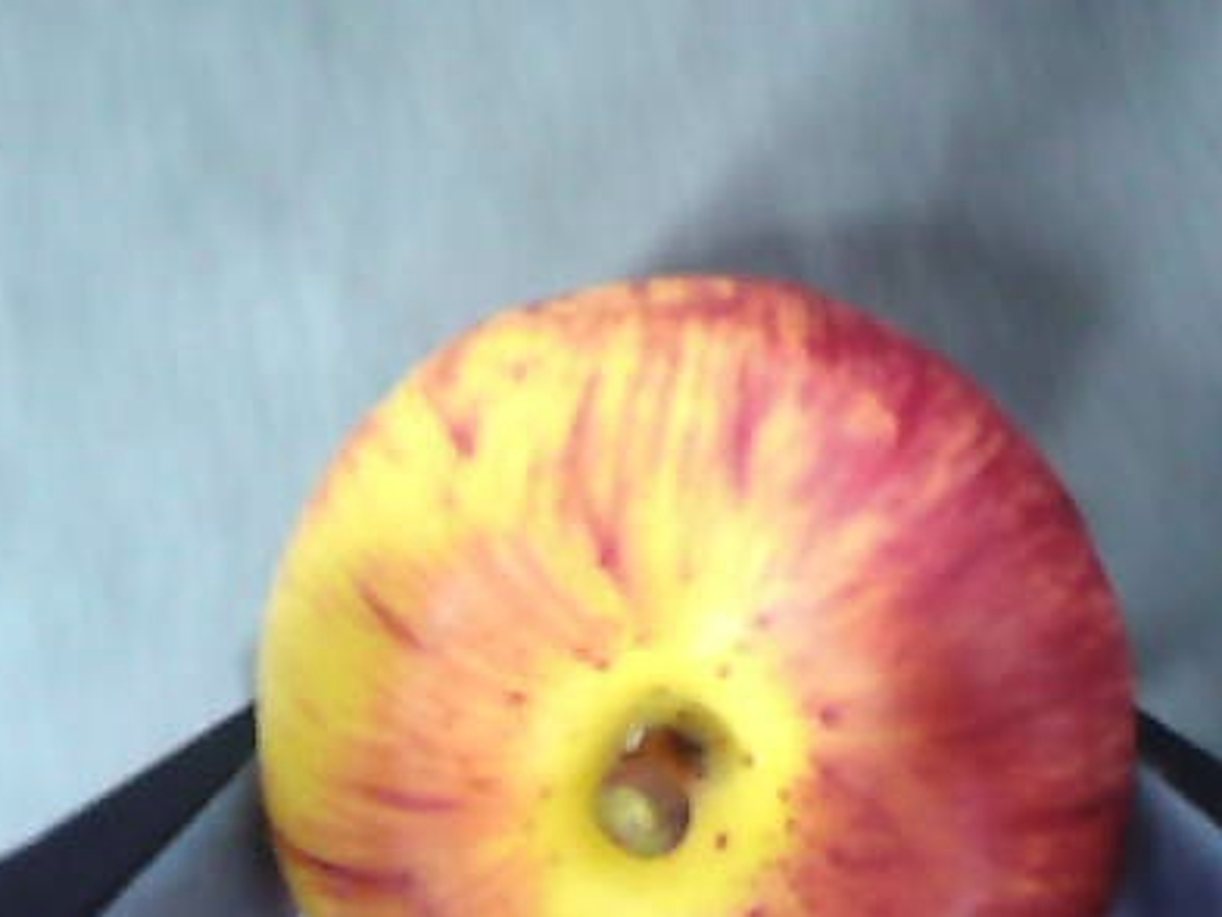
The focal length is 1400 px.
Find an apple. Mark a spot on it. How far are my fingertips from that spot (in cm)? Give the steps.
Where the fingertips would meet: at (700, 716), depth: about 13.4 cm
Apple: at (699, 681), depth: about 9.2 cm
Forward = object depth - fingertip depth = 9.2 - 13.4 = -4.2 cm
Right of the fingertips: about 0.0 cm
Down from the fingertips: about -1.0 cm
Total distance = sqrt(forward^2 + right^2 + down^2) = sqrt((-4.2)^2 + 0.0^2 + (-1.0)^2) = 4.3 cm
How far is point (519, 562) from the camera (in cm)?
9.2
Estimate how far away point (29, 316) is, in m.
0.16
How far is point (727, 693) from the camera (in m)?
0.09
